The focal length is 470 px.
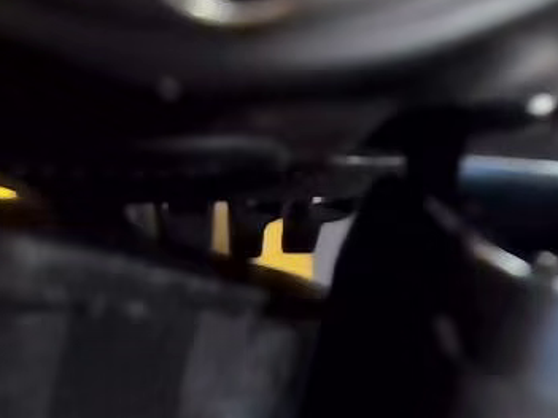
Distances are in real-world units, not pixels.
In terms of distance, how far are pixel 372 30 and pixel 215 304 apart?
39 millimetres

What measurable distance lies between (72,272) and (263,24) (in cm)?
3.4

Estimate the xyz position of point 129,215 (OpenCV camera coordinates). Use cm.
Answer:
(-2.6, 0.1, 8.2)

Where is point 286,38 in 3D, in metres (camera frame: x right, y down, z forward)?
(0.001, -0.015, 0.046)

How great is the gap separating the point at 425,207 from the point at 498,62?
0.015m

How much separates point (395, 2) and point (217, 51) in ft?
0.053

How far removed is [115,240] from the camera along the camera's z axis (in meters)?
0.059

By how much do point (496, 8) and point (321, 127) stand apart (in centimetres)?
1.8

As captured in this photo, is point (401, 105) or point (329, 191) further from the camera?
point (329, 191)

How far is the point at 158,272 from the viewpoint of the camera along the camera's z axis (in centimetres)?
6.1

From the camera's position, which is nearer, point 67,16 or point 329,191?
point 67,16

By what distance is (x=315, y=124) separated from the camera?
0.054m

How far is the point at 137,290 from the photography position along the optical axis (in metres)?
0.059

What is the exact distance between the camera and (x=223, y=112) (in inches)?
1.99

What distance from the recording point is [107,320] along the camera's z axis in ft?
0.186

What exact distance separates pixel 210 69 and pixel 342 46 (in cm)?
1.2

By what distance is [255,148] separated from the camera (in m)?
0.056

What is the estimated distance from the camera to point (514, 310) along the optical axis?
1.70 inches

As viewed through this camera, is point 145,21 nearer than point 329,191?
Yes

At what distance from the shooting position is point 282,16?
45 mm

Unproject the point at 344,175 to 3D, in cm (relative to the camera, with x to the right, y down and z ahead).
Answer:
(0.8, -0.4, 6.6)
